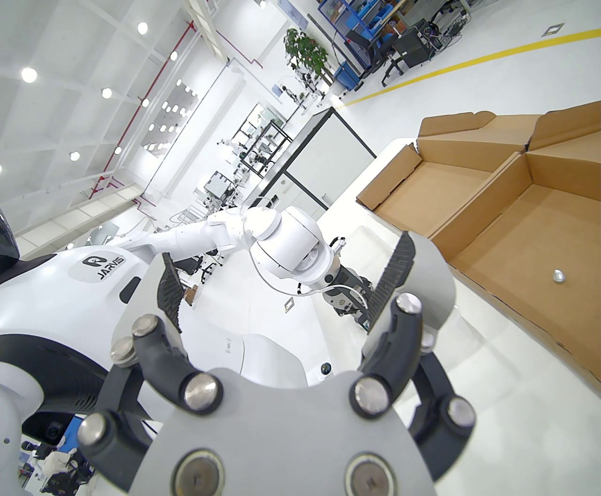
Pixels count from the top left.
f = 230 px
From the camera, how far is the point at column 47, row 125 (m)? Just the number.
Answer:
3.63
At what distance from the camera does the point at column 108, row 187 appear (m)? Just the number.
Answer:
5.76
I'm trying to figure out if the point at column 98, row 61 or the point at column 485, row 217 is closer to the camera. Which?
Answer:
point at column 485, row 217
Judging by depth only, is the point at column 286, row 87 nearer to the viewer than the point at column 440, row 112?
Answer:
Nope
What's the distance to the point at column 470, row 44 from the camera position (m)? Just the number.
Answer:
2.18
